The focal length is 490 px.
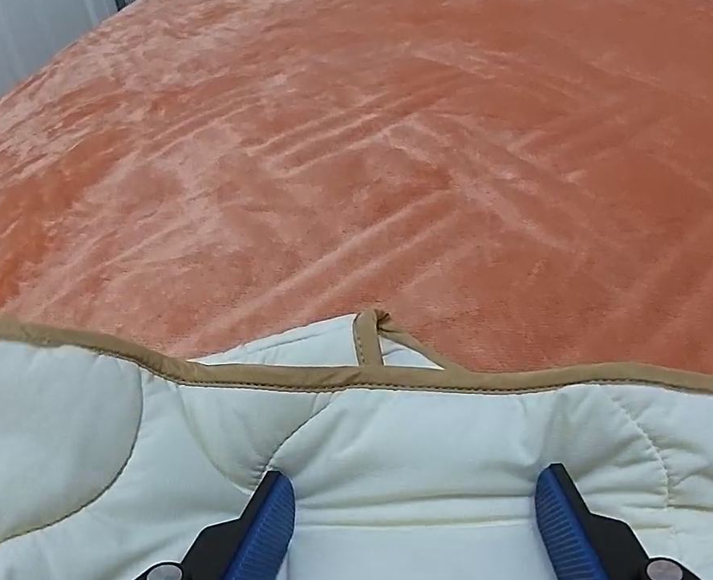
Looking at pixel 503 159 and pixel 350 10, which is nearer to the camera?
pixel 503 159

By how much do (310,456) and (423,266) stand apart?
0.284 ft

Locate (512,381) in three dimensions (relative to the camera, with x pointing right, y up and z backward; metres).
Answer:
(0.037, -0.021, -0.111)

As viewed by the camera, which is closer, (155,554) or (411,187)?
(155,554)

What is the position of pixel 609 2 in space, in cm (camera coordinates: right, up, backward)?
(25.3, 31.6, -41.0)

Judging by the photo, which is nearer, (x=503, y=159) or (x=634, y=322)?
(x=634, y=322)

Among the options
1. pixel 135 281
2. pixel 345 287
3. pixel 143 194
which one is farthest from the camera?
pixel 143 194

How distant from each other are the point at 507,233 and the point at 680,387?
0.10 m

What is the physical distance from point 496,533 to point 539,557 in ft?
0.04

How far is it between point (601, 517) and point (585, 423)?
2.6 centimetres

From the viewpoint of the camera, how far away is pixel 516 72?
28.3cm

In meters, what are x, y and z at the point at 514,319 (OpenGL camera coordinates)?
(0.049, -0.009, -0.149)

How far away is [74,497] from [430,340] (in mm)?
110

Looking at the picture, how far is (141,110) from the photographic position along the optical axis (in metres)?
0.32

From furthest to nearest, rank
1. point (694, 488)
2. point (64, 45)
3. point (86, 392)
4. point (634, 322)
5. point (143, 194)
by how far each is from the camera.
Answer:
point (64, 45), point (143, 194), point (634, 322), point (86, 392), point (694, 488)

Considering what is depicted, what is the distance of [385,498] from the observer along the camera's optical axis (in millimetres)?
103

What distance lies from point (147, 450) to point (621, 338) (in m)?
0.14

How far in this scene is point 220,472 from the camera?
0.11 metres

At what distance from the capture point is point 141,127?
30.2 centimetres

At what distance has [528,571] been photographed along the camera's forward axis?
0.09 meters

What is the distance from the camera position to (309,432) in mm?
110

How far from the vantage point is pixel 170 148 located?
0.27m

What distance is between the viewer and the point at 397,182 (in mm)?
214
